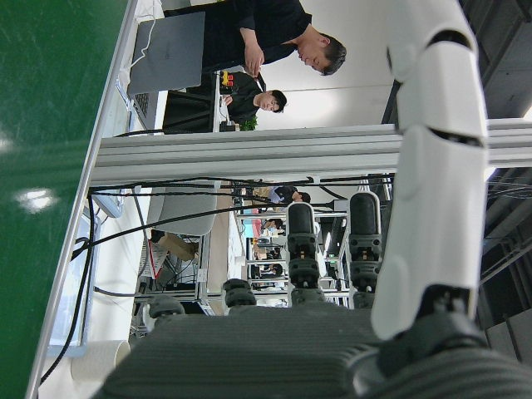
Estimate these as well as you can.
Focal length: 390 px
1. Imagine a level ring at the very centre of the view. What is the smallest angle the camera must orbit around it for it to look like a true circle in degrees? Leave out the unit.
89
